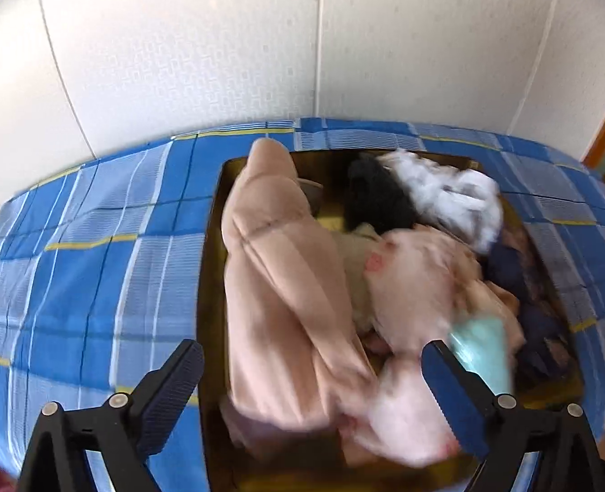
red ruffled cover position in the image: not found
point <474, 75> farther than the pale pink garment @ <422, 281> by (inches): 6.3
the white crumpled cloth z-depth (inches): 8.1
